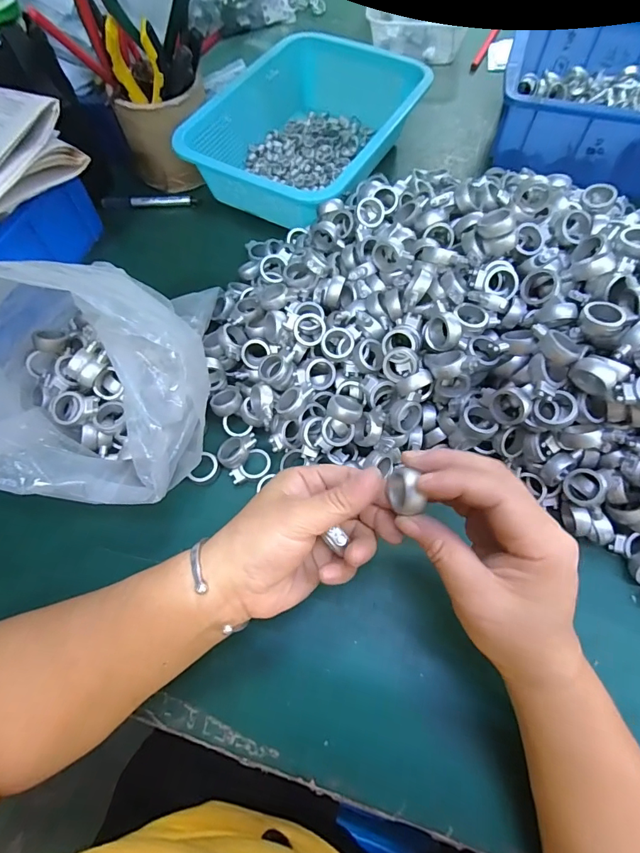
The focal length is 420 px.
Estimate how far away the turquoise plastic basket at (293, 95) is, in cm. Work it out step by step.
Edges: (223, 204), (398, 55)
Physical size ≈ 26.1 cm
Size in the image = √((398 - 223)² + (204 - 55)²) = 230 px
Depth = focal length · physical size / size in the image = 420 · 26.1 / 230 = 47.7 cm
